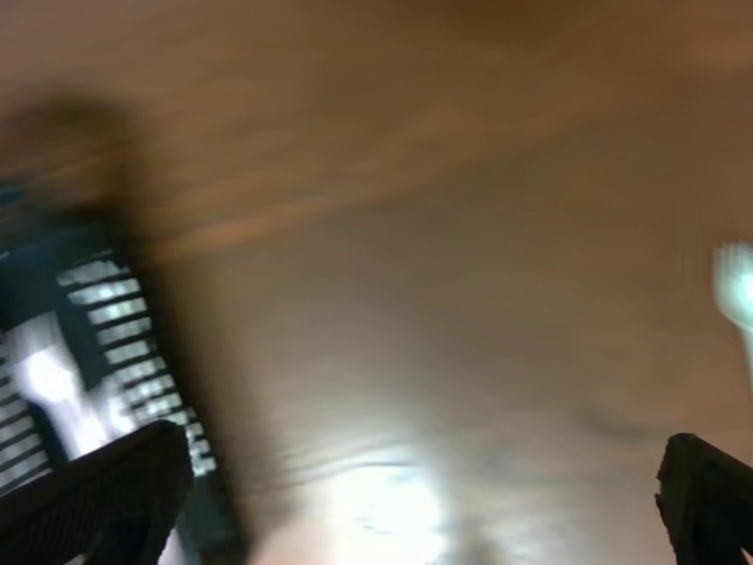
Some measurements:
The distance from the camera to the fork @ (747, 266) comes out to 33.1 centimeters.
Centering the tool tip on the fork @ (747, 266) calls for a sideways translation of 21.3 centimeters right.
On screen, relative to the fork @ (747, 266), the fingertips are lower.
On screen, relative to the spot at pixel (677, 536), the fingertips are higher.
